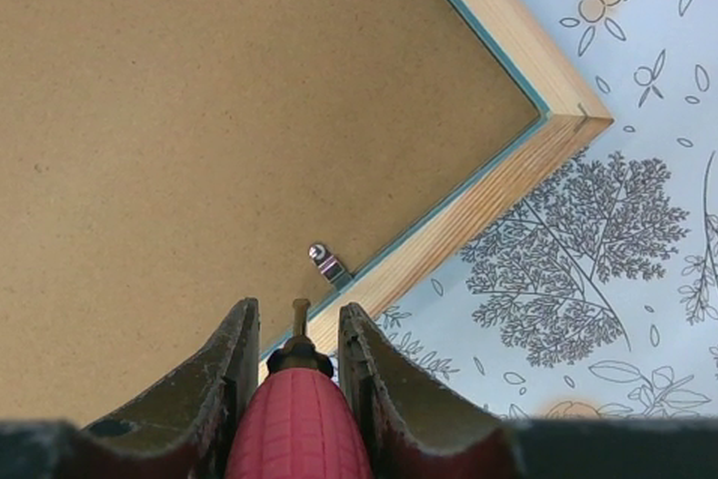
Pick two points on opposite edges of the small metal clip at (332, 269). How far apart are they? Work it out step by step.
Actual size ~ 2.0 cm
Edges: (311, 248), (348, 285)
Apparent size = sqrt((348 - 311)**2 + (285 - 248)**2) = 52 px
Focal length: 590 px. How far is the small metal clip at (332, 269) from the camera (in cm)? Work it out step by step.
Distance = focal length * actual size / apparent size = 590 * 2.0 / 52 = 22.7 cm
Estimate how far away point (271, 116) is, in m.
0.215
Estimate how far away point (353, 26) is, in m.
0.208
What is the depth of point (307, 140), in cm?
21.6
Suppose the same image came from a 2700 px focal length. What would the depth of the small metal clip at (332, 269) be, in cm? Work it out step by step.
Distance = focal length * actual size / apparent size = 2700 * 2.0 / 52 = 103.8 cm
